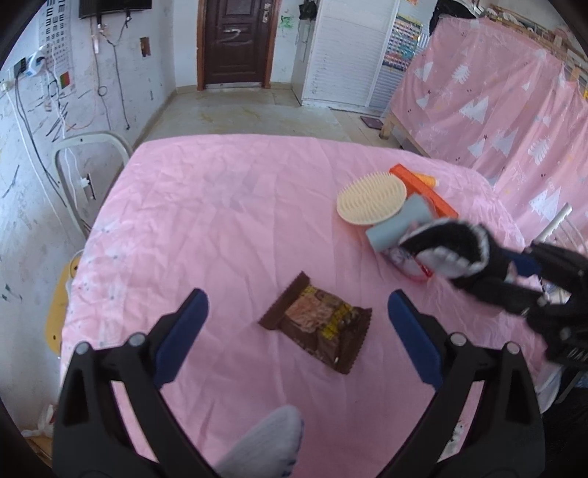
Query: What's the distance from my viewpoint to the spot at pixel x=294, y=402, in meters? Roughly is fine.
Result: That's 0.10 meters.
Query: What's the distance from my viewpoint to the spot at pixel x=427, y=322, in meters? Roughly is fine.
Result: That's 0.08 meters.
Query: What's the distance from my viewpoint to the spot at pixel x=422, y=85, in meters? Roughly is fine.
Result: That's 1.30 meters.
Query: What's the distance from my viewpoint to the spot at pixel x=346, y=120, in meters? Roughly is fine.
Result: That's 2.04 meters.
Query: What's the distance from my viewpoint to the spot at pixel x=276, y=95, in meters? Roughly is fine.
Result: That's 2.21 meters.
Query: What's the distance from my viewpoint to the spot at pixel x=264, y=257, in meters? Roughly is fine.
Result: That's 0.16 meters.
